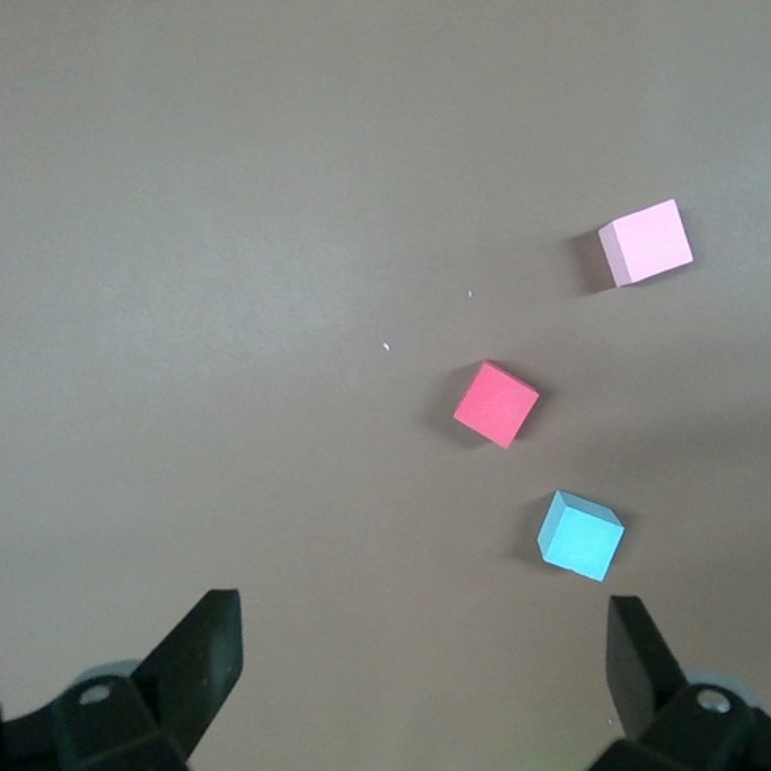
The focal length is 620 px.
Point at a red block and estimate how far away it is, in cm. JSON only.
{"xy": [497, 403], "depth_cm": 58.4}
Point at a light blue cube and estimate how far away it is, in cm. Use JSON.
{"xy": [579, 535], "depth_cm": 60.9}
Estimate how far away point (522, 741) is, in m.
0.689
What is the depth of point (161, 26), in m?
0.599
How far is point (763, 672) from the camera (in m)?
0.683
